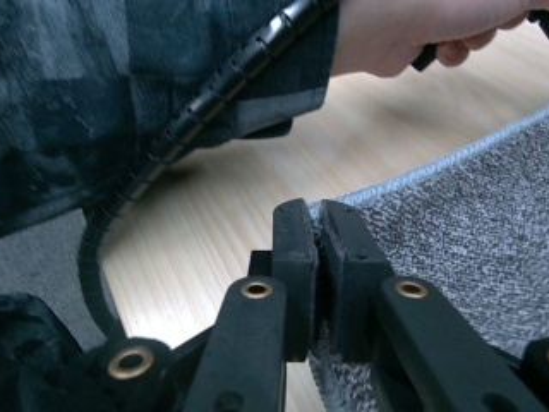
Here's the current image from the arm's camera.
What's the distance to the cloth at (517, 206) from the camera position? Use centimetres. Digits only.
16.6

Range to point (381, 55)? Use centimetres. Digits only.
18.9

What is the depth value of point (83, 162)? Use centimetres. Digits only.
15.6

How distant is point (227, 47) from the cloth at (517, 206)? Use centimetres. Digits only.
14.5

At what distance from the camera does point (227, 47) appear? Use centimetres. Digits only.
14.9

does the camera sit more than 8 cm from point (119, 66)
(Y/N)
Y

